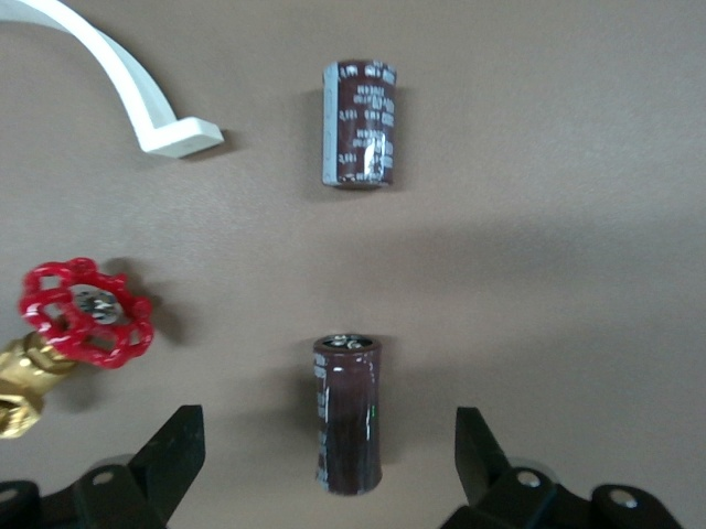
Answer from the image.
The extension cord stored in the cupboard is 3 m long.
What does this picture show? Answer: Two dark brown cylindrical capacitors, a brass valve with a red handwheel and part of a curved white object lie on a plain greyish-beige surface, with black gripper fingers at the bottom edge.
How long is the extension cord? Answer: 3 m
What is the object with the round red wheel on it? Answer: A brass valve
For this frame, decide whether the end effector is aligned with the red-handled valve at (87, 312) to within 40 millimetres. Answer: No.
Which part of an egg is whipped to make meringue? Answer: The egg white
